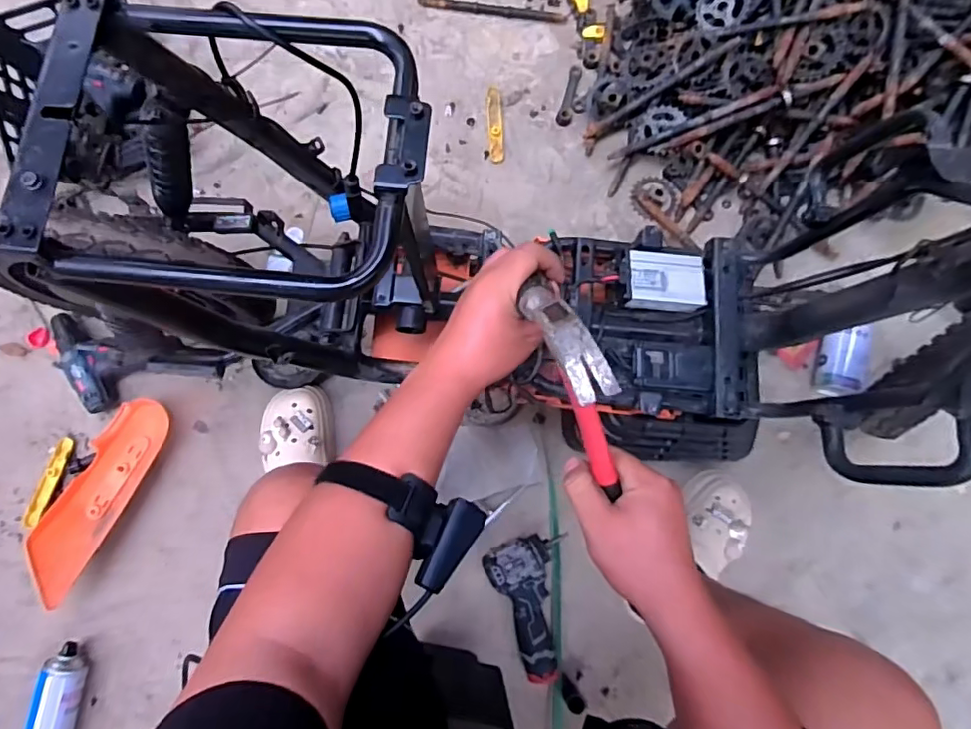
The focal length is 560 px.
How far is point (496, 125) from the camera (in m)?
1.071
